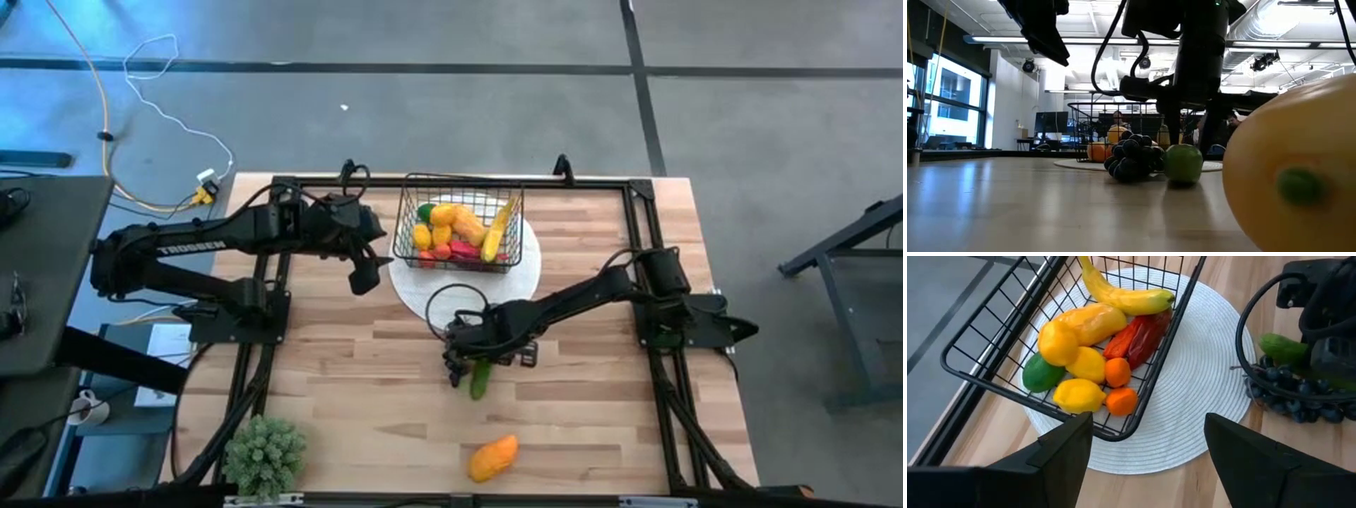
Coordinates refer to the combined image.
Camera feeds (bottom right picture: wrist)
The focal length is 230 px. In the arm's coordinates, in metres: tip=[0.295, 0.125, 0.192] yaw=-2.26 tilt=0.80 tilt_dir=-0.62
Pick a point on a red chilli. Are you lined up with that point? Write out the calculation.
Red chilli: at (1142, 333)
Spot straight below the gripper: (1153, 466)
Error right in the picture ≈ -0.010 m
Error up in the picture ≈ 0.185 m
Picture right, in the arm's axes = (cos(yaw), sin(yaw)) = (cos(-2.26), sin(-2.26)) = (-0.636, -0.772)
Picture up, in the arm's axes = (-sin(yaw), cos(yaw)) = (0.772, -0.636)
Move = error right · picture right + error up · picture up = -0.010 · (-0.636, -0.772) + 0.185 · (0.772, -0.636) = (0.149, -0.110) m
Goal = tip + move = (0.295, 0.125) + (0.149, -0.110) = (0.444, 0.015) m
Length of the move = √(0.149² + (-0.110)²) = 0.185 m
Lined up (within 0.02 m)? 0.185 ≥ 0.02, so no
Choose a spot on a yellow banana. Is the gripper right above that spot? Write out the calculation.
Yellow banana: at (1125, 295)
Spot straight below the gripper: (1153, 466)
Error right in the picture ≈ -0.032 m
Error up in the picture ≈ 0.238 m
Picture right, in the arm's axes = (cos(yaw), sin(yaw)) = (cos(-2.26), sin(-2.26)) = (-0.636, -0.772)
Picture up, in the arm's axes = (-sin(yaw), cos(yaw)) = (0.772, -0.636)
Move = error right · picture right + error up · picture up = -0.032 · (-0.636, -0.772) + 0.238 · (0.772, -0.636) = (0.204, -0.127) m
Goal = tip + move = (0.295, 0.125) + (0.204, -0.127) = (0.499, -0.002) m
Length of the move = √(0.204² + (-0.127)²) = 0.240 m
Lined up (within 0.02 m)? 0.240 ≥ 0.02, so no
